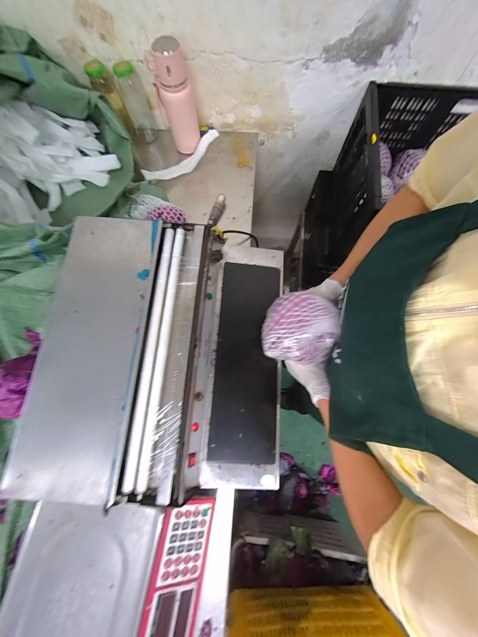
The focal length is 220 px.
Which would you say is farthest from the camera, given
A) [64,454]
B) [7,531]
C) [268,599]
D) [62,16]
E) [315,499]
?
[315,499]

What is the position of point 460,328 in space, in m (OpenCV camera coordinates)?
(0.175, 0.008, 0.172)

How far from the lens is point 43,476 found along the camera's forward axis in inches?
12.69

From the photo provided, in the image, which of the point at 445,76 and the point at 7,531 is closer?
the point at 7,531

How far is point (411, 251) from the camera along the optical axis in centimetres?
22.6

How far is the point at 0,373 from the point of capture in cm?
41.5

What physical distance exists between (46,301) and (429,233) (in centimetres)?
76.0

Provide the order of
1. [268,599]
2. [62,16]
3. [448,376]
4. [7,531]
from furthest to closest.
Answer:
[268,599] → [62,16] → [7,531] → [448,376]

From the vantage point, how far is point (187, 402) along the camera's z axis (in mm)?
362

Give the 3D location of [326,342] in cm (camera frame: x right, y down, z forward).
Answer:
(13.2, 3.6, 32.8)

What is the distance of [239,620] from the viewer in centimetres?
66.9

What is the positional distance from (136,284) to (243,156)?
52.2 cm

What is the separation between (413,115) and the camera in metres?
0.581

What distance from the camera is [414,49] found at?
48.1 centimetres

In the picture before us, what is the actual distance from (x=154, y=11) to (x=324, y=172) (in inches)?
23.27

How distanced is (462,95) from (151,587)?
1.218m

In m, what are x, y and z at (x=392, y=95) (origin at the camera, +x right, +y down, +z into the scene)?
(0.385, -0.560, 0.546)

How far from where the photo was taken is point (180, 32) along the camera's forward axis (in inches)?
18.67

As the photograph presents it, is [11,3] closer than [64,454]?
No

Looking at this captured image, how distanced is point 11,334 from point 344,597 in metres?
1.334

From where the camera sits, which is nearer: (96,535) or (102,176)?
(96,535)

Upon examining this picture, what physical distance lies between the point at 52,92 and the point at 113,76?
161mm

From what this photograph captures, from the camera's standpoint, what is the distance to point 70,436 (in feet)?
1.111
